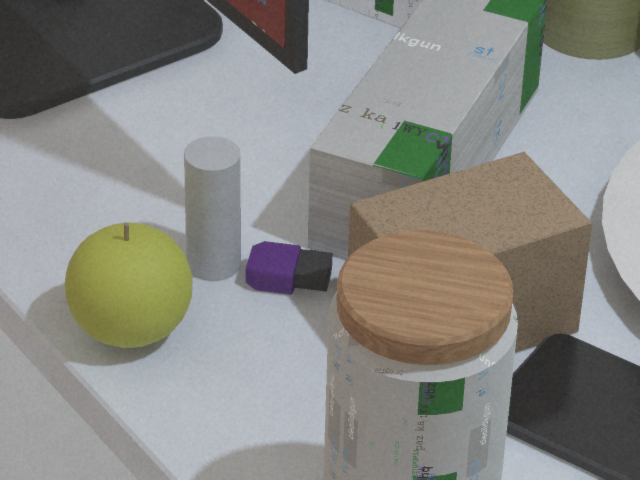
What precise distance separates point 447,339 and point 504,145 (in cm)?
37.1

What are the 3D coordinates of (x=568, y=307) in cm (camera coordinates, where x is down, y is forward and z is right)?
(3.5, 113.7, 12.8)

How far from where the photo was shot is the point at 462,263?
3.160ft

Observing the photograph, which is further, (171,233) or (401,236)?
(171,233)

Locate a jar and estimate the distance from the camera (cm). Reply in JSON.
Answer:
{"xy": [419, 361], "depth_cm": 93.0}

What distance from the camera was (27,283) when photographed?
117.4 centimetres

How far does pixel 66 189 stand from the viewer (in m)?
1.238

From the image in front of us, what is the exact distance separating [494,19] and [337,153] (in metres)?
0.158

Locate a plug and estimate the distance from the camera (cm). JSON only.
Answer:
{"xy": [287, 268], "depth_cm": 116.5}

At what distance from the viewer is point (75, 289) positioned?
1.108 m

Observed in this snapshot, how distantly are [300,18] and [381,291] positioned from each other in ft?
0.696

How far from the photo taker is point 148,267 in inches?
43.33

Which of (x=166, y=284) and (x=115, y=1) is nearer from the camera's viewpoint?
(x=166, y=284)

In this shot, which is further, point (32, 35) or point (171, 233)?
point (32, 35)

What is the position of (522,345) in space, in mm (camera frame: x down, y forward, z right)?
(55, 1137, 105)

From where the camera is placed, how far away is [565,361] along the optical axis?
1123 mm

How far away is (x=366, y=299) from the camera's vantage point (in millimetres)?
943

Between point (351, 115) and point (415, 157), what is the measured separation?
49mm

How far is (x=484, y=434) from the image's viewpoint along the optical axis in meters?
0.968
